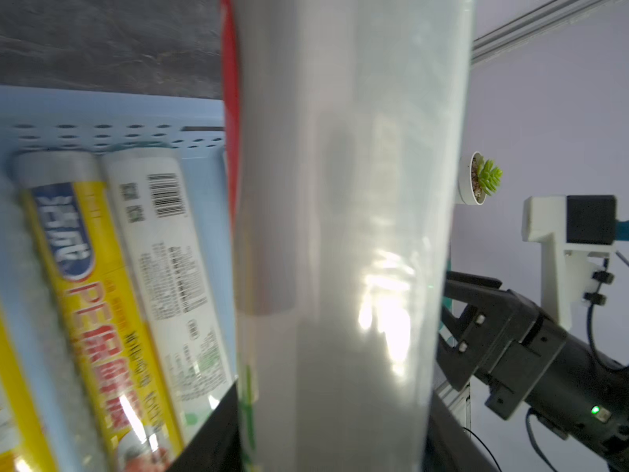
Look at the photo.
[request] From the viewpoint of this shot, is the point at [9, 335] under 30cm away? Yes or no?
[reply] yes
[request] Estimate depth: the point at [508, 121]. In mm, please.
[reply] approximately 590mm
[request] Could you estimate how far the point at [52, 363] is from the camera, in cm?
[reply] approximately 16cm
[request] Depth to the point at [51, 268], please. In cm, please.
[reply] approximately 16cm
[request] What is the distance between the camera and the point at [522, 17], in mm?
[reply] approximately 558mm
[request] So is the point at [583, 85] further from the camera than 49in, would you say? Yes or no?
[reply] no
